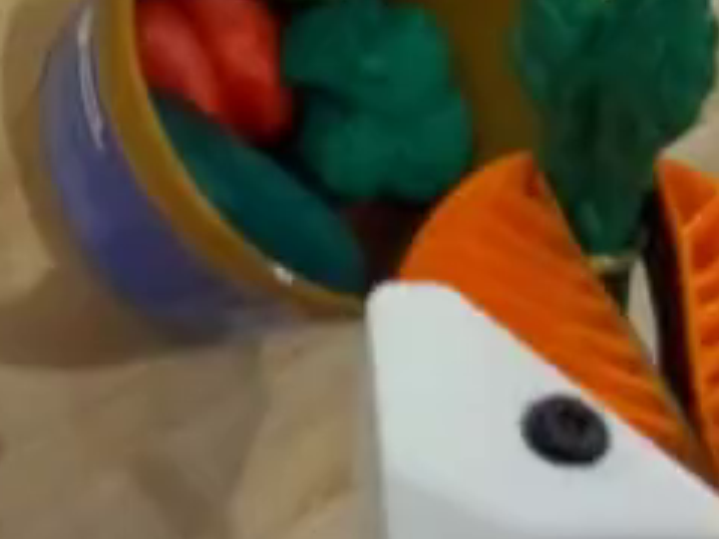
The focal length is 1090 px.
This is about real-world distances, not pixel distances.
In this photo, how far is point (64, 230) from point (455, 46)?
0.423 feet

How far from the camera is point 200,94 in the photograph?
0.282 metres

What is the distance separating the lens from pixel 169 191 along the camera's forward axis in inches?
9.68

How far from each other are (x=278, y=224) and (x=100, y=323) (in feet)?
0.250

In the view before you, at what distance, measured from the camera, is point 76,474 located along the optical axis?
1.041 ft

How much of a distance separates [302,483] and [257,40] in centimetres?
15.0

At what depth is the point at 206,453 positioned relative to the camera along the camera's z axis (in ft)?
1.124

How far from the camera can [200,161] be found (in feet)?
0.912

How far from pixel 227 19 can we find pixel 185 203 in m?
0.063

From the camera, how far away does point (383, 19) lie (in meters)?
0.303

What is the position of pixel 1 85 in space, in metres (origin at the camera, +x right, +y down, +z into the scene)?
(-0.108, -0.056, 0.326)

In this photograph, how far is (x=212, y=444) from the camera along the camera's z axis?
0.345 meters

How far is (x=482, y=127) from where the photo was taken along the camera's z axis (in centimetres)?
32.2

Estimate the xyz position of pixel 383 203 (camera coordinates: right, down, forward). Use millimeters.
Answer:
(7, -20, 325)
